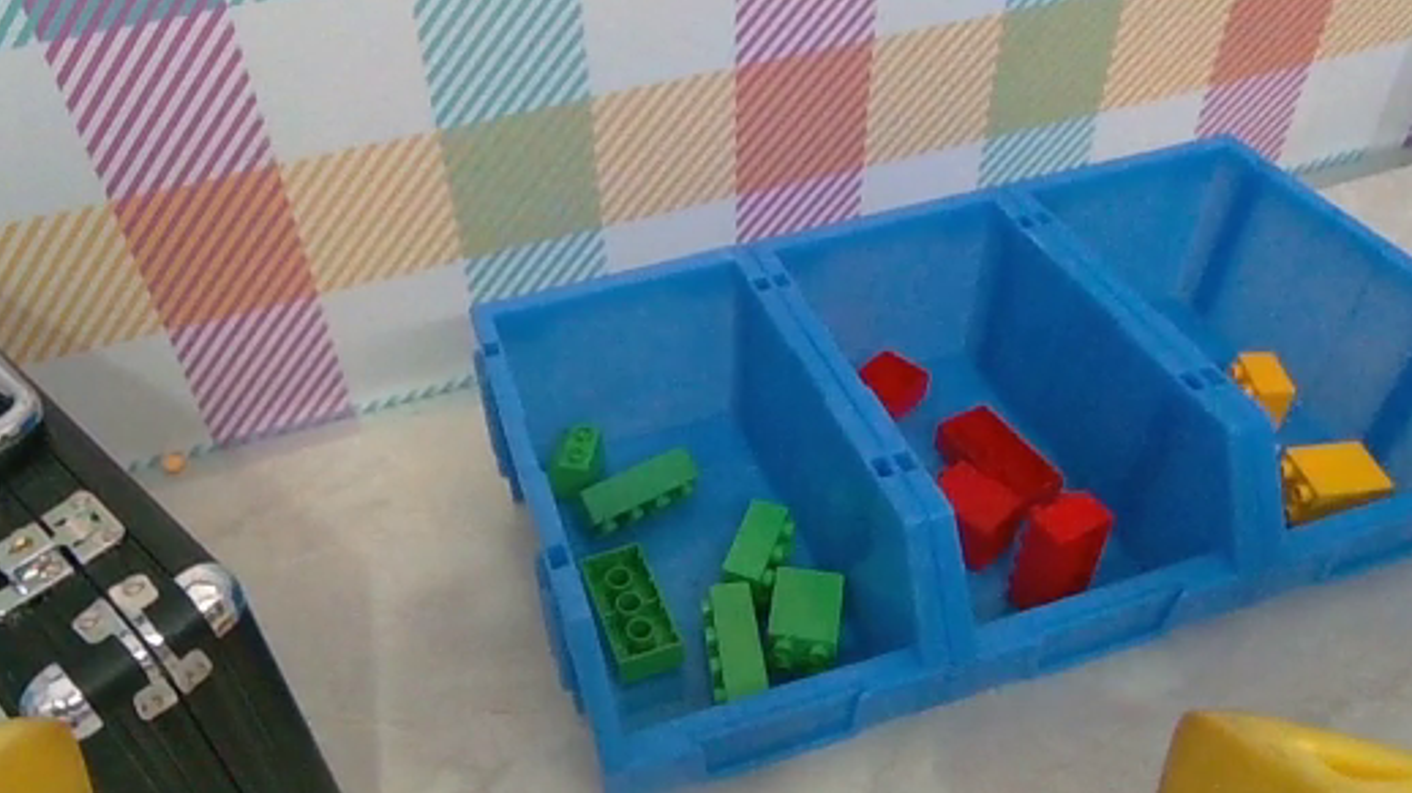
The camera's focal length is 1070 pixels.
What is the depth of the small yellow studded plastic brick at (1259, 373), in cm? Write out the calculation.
Real size ≈ 3.6 cm
Opposite edges: (1242, 355), (1291, 407)
Size in the image = sqrt((1291 - 1242)^2 + (407 - 355)^2) = 71 px
Depth = focal length * real size / size in the image = 1070 * 3.6 / 71 = 54.3 cm
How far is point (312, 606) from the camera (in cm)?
55.8
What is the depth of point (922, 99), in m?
0.669
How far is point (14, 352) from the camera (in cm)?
59.2
